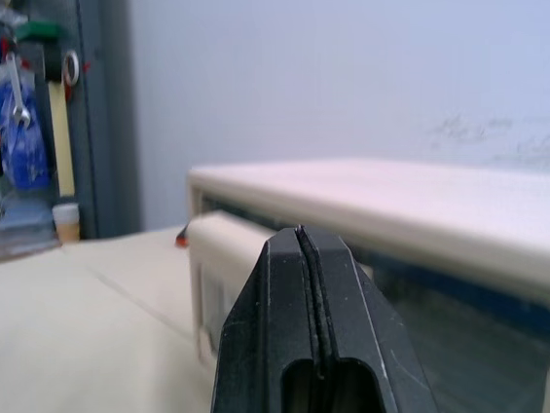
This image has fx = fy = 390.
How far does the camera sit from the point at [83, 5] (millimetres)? about 968 millimetres
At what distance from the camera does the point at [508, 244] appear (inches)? about 5.3 inches
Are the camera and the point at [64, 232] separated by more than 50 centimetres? yes
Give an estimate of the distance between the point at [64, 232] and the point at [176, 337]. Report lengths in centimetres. about 85.8 centimetres
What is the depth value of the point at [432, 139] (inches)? about 21.4 inches
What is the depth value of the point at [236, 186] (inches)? about 10.1 inches
